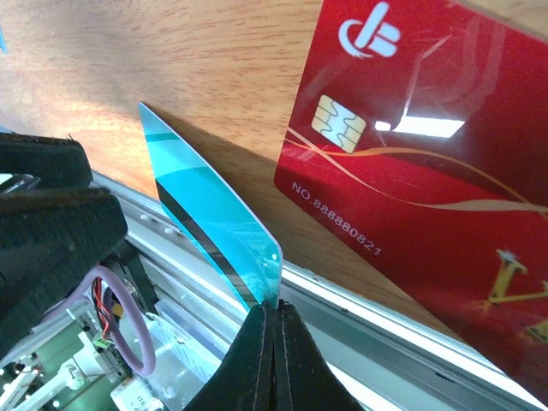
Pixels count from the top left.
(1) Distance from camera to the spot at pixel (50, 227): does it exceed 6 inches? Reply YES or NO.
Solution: NO
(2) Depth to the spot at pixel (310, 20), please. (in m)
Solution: About 0.061 metres
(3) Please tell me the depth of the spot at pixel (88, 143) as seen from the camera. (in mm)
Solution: About 187 millimetres
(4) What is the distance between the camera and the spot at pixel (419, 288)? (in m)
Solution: About 0.075 metres
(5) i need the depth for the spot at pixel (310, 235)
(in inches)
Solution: About 3.6 inches
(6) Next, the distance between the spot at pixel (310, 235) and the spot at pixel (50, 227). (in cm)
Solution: About 6.4 centimetres
